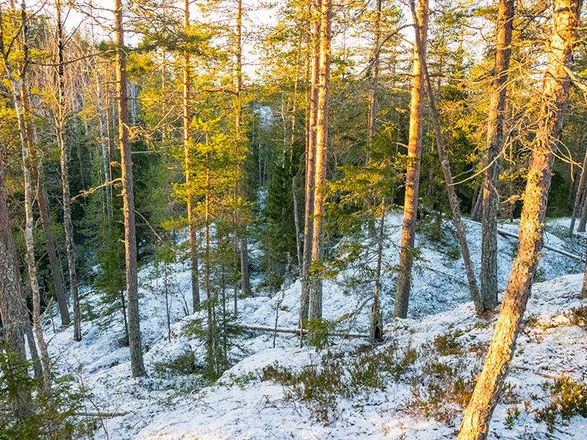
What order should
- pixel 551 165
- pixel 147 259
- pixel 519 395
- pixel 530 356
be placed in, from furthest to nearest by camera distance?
pixel 147 259
pixel 530 356
pixel 519 395
pixel 551 165

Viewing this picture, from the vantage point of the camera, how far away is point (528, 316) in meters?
8.01

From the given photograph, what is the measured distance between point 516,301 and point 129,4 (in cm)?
1126

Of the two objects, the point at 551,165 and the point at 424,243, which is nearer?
the point at 551,165

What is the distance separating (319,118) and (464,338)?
23.3 feet

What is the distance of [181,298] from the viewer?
22986 millimetres

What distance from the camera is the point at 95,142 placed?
102ft

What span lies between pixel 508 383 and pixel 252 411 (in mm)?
4618

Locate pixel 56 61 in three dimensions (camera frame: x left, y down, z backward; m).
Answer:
(8.82, -5.89, -12.23)

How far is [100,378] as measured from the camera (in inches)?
484

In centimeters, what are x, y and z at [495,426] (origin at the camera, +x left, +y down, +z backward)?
(-285, 292, -488)

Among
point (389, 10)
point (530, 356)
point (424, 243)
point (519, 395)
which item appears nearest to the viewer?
point (519, 395)

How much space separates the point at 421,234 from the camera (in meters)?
21.0

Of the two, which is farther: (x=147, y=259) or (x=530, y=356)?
(x=147, y=259)

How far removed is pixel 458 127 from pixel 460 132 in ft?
2.69

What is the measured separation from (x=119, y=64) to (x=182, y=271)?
1847 centimetres

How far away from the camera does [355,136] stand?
21.8 m

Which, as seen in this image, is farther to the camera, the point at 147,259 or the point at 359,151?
the point at 147,259

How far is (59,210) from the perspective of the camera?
34.4 metres

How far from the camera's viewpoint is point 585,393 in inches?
199

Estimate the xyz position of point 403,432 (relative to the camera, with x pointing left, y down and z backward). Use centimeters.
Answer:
(-166, 322, -518)

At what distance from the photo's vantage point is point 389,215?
23709mm

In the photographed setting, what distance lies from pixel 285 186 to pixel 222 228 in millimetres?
10572
